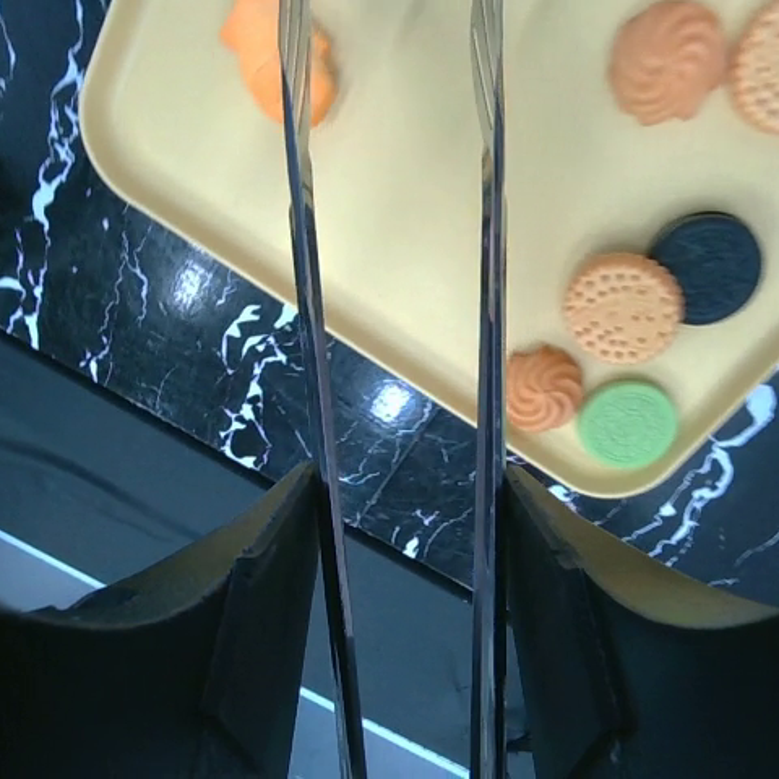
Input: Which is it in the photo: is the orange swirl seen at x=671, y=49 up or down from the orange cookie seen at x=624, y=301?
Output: Up
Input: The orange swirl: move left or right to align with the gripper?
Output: Left
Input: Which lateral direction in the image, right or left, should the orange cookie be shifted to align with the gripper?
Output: Left
